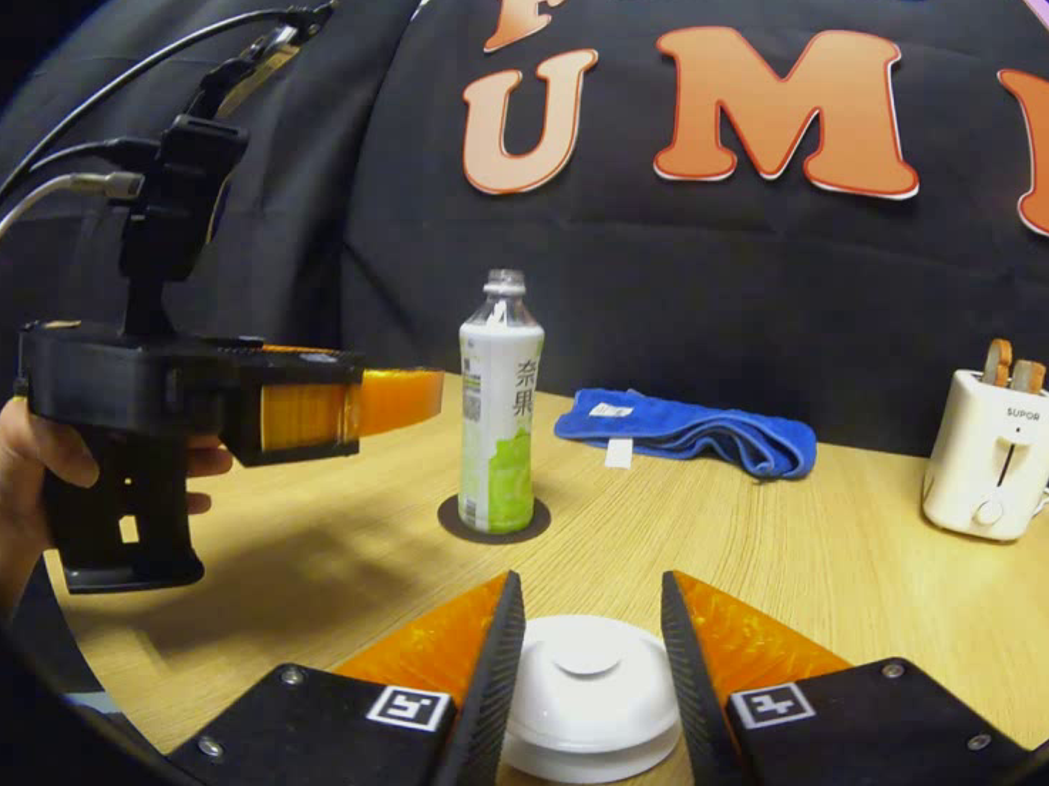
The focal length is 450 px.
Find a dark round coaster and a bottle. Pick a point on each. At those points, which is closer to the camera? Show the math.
Dark round coaster: at (459, 528), depth ~ 32.6 cm
Bottle: at (503, 336), depth ~ 29.1 cm
Comparison: 29.1 < 32.6
Closer to the camera: bottle
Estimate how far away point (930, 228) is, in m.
0.39
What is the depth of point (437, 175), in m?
0.75
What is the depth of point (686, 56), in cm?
48.5
